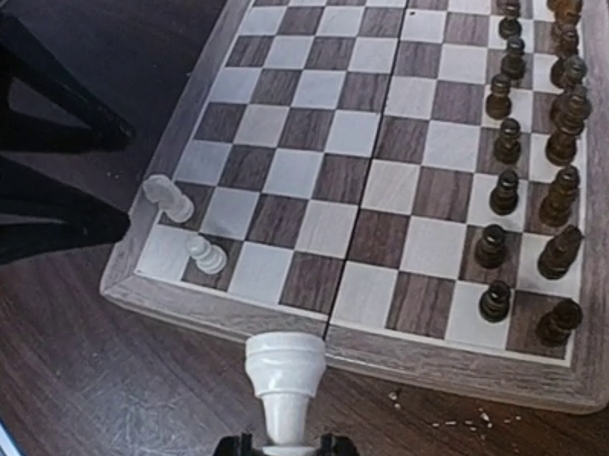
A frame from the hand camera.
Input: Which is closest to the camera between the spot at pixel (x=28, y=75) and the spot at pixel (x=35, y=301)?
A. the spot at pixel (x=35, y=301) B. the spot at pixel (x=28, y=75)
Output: B. the spot at pixel (x=28, y=75)
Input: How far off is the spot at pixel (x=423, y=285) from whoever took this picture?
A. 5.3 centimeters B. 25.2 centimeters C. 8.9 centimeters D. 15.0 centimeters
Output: B. 25.2 centimeters
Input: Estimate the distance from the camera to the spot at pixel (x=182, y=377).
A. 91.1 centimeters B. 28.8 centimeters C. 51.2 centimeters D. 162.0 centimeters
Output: B. 28.8 centimeters
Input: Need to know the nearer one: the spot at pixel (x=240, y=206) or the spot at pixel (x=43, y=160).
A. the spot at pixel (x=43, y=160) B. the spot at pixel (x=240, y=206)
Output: B. the spot at pixel (x=240, y=206)
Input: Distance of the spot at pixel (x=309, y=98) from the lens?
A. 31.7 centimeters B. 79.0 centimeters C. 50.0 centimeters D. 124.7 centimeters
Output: A. 31.7 centimeters
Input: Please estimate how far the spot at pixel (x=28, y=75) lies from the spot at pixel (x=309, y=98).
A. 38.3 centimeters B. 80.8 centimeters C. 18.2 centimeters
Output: C. 18.2 centimeters
